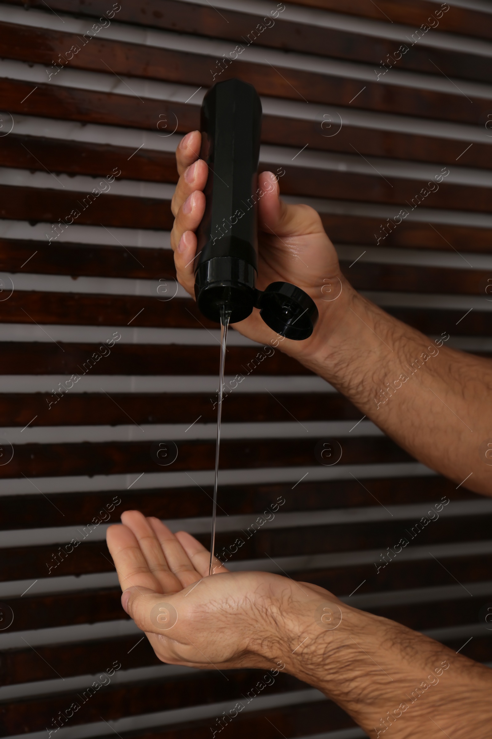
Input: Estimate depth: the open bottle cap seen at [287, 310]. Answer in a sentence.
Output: Along the camera's viewing axis, the open bottle cap seen at [287, 310] is 55.6 cm out.
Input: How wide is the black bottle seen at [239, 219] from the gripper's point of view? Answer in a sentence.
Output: To fit around the black bottle seen at [239, 219], the fingers should spread 4.2 cm.
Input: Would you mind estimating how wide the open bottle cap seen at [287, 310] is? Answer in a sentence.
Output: The open bottle cap seen at [287, 310] has a width of 5.0 cm.
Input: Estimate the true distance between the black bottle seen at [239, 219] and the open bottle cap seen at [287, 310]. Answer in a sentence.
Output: In the real scene, the black bottle seen at [239, 219] and the open bottle cap seen at [287, 310] are separated by 7.6 cm, point to point.
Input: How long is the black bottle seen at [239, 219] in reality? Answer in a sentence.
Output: The overall length of the black bottle seen at [239, 219] works out to 18.4 cm.
